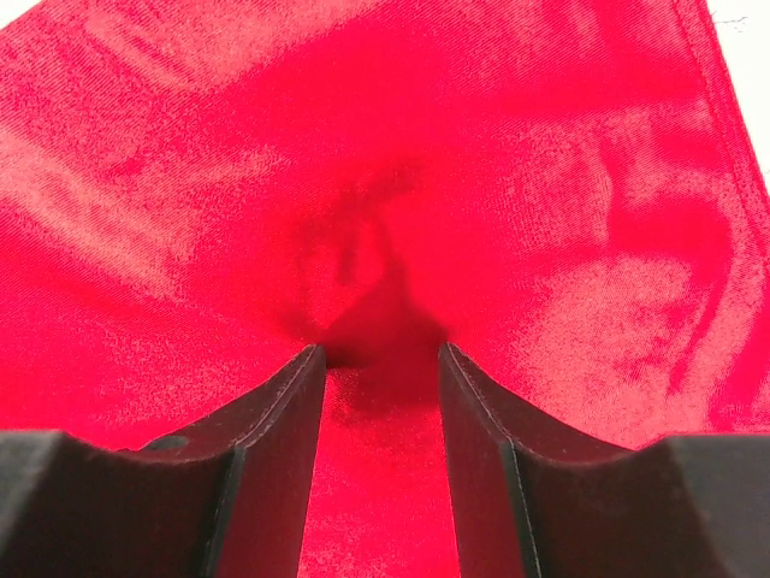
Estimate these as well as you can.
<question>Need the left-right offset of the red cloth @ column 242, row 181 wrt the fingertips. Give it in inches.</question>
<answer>1.5 left</answer>
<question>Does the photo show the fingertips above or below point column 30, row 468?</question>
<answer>above</answer>
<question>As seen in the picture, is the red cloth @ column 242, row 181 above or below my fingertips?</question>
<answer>above</answer>
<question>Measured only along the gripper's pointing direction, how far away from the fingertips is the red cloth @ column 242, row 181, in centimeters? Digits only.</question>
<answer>2.7</answer>
